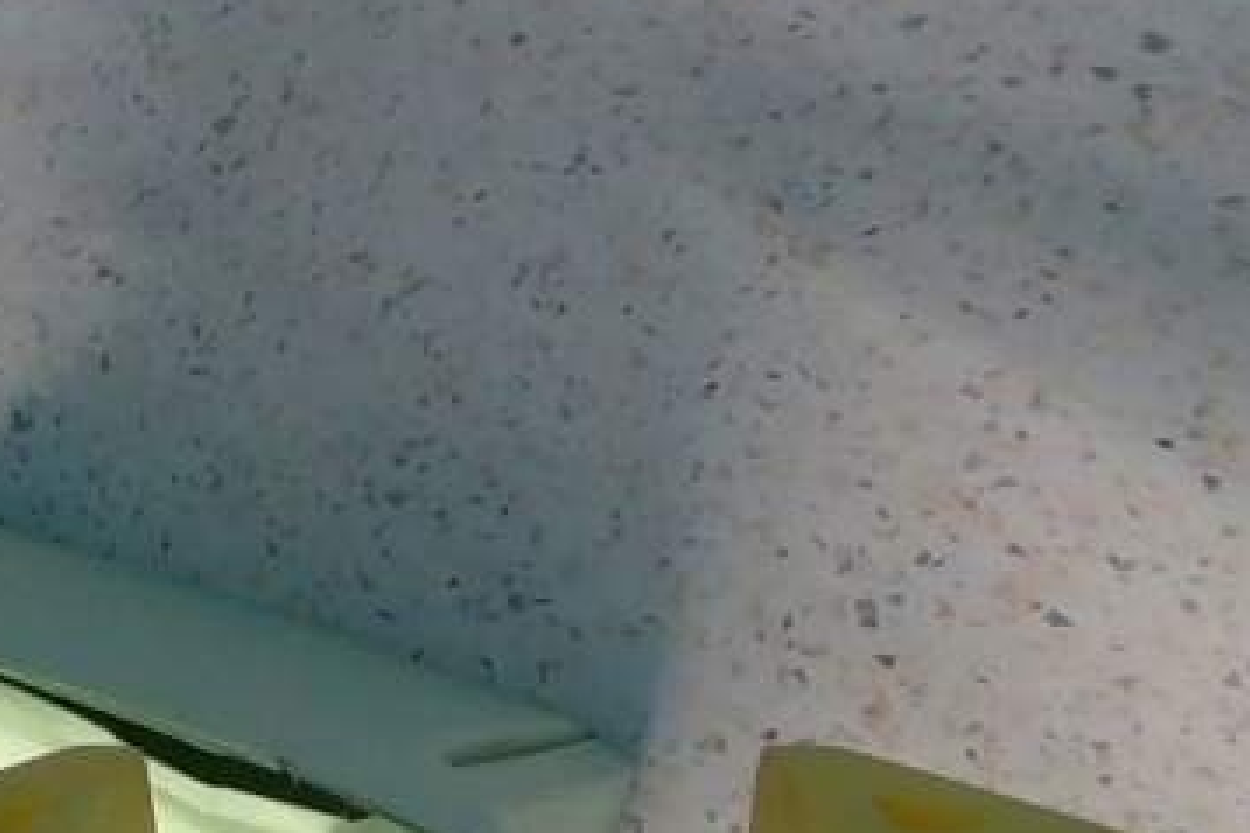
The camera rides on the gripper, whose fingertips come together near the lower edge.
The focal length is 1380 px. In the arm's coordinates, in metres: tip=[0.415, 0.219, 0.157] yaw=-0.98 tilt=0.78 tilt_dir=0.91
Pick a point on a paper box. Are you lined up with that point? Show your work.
Paper box: at (379, 831)
Going straight down, the gripper lands at: (707, 734)
Error right in the image ≈ -0.020 m
Error up in the image ≈ -0.006 m
Image right, in the arm's axes = (cos(yaw), sin(yaw)) = (cos(-0.98), sin(-0.98)) = (0.557, -0.830)
Image up, in the arm's axes = (-sin(yaw), cos(yaw)) = (0.830, 0.557)
Move = error right * image right + error up * image up = -0.020 * (0.557, -0.830) + (-0.006) * (0.830, 0.557) = (-0.016, 0.013) m
Target = tip + move = (0.415, 0.219) + (-0.016, 0.013) = (0.399, 0.232) m
Length of the move = sqrt((-0.016)^2 + 0.013^2) = 0.021 m
Lined up (within 0.02 m)? 0.021 >= 0.02, so no
